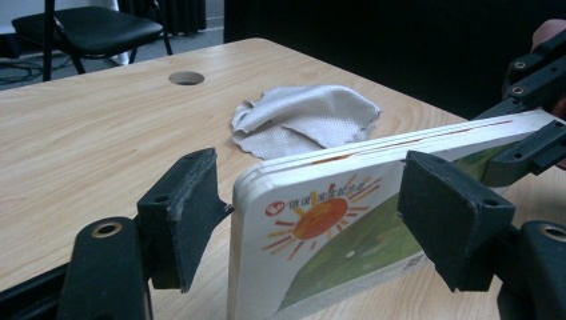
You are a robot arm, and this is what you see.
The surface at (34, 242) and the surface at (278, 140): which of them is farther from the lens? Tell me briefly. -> The surface at (278, 140) is farther.
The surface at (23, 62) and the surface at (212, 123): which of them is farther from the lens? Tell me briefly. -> The surface at (23, 62) is farther.
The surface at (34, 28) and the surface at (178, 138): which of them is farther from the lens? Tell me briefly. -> The surface at (34, 28) is farther.
